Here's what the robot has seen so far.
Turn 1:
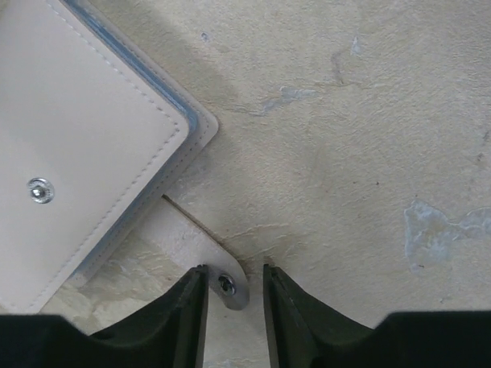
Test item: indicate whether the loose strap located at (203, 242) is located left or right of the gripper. left
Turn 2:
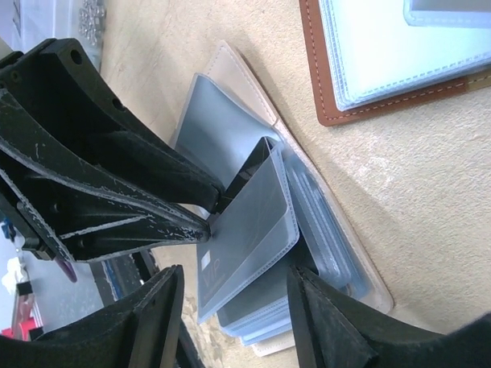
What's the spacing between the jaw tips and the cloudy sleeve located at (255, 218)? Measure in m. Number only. 0.036
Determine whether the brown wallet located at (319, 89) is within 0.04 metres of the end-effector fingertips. Nope.
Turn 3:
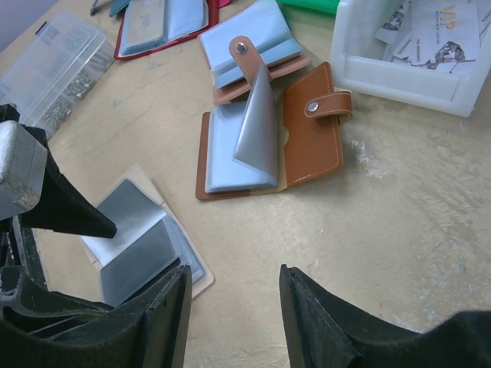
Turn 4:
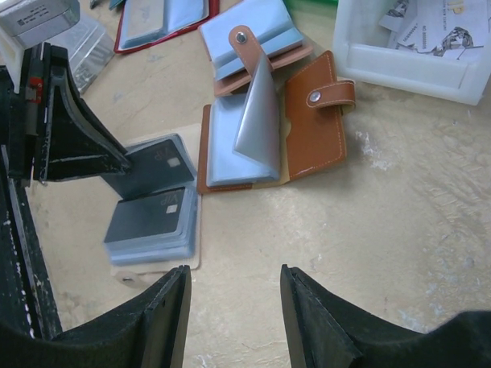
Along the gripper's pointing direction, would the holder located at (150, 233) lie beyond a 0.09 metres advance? Yep.
